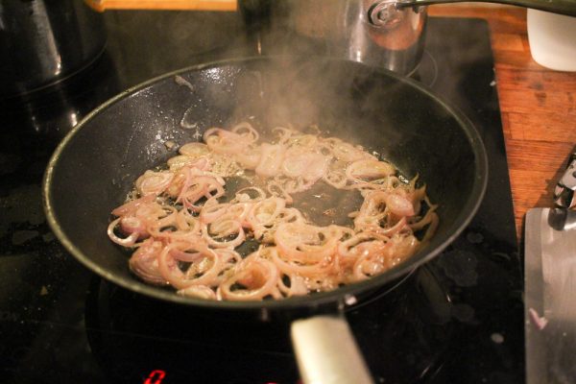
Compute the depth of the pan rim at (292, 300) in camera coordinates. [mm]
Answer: Approx. 435 millimetres.
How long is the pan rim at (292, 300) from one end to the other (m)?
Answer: Approx. 0.251 metres.
